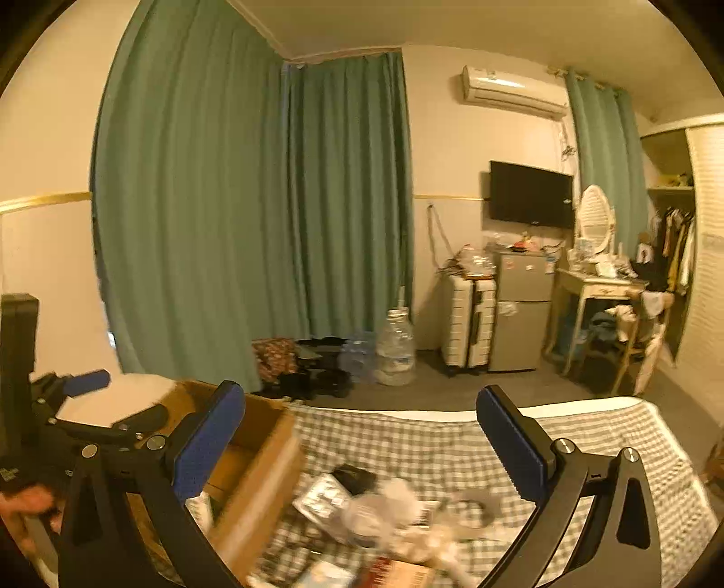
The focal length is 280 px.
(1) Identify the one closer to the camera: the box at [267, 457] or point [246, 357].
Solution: the box at [267, 457]
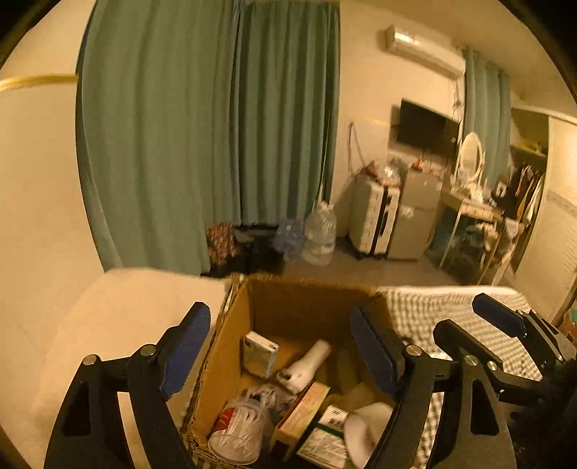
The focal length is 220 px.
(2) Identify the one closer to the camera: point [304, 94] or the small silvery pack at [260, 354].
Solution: the small silvery pack at [260, 354]
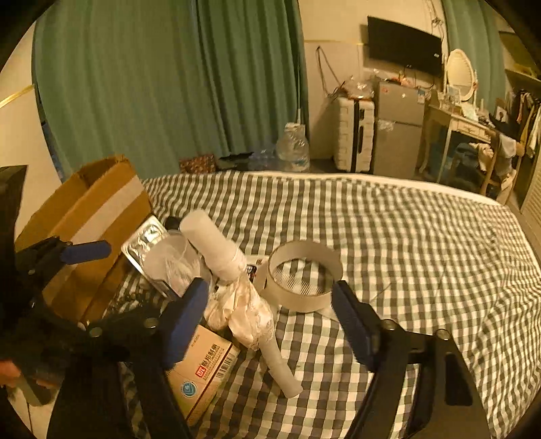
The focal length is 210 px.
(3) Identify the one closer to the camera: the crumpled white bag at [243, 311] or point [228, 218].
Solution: the crumpled white bag at [243, 311]
